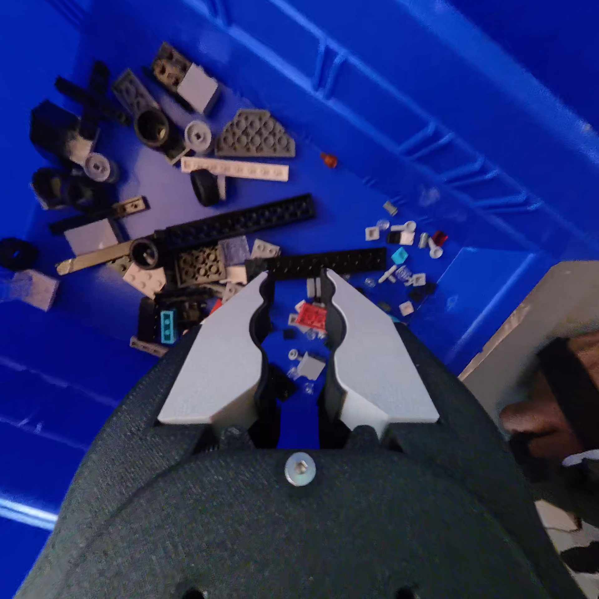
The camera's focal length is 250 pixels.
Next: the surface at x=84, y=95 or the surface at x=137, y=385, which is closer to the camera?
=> The surface at x=137, y=385 is closest.
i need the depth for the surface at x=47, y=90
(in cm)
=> The depth is 13.4 cm.
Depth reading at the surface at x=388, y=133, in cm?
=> Looks like 10.8 cm.
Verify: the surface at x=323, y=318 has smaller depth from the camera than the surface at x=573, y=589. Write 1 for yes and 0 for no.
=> 0
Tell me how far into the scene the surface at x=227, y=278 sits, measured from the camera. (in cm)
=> The depth is 16.8 cm.
